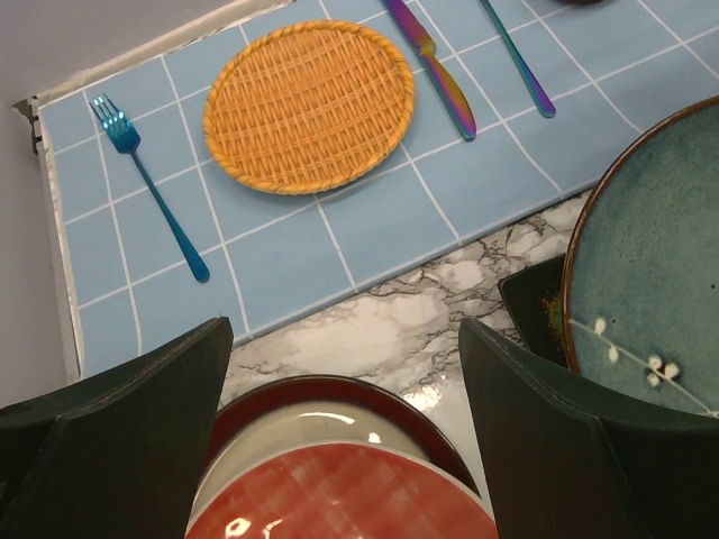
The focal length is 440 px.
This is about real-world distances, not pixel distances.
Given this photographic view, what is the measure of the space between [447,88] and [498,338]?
0.306 meters

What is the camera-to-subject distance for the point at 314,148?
0.356 metres

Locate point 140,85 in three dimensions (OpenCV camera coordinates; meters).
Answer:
(-0.215, -0.183, 0.422)

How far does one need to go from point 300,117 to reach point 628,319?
28.7cm

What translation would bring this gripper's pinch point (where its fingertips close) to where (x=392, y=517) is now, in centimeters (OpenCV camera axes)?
(2.3, 11.4, 9.0)

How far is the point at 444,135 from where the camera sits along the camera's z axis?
35.7 centimetres

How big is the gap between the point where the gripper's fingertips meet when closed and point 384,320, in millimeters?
164

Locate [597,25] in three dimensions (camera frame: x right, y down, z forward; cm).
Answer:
(20.3, -21.6, 37.6)

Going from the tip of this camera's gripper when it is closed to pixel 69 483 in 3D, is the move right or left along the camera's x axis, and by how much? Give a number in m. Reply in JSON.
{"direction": "left", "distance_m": 0.040}

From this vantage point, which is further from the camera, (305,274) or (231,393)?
(305,274)

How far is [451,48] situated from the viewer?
0.388 m

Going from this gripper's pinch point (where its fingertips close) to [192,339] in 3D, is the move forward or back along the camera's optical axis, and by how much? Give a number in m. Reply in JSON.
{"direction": "back", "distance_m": 0.028}

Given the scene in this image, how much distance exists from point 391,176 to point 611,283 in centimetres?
18.3

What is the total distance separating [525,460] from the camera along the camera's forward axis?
0.299 feet

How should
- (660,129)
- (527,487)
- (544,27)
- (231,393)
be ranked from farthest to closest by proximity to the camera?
1. (544,27)
2. (231,393)
3. (660,129)
4. (527,487)

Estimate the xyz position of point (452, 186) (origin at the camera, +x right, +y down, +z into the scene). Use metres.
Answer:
(0.069, -0.067, 0.338)

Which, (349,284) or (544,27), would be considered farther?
(544,27)

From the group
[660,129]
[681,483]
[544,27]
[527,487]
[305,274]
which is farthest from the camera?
[544,27]

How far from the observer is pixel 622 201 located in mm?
217

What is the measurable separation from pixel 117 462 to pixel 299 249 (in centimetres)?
26.1

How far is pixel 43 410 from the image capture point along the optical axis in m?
0.075

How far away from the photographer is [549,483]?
3.12 inches

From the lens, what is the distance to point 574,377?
0.092 m

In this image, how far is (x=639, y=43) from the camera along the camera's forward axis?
36.3cm

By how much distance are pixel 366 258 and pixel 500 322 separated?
10.5 centimetres

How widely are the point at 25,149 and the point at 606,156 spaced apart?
53.6cm

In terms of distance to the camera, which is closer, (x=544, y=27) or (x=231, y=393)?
(x=231, y=393)
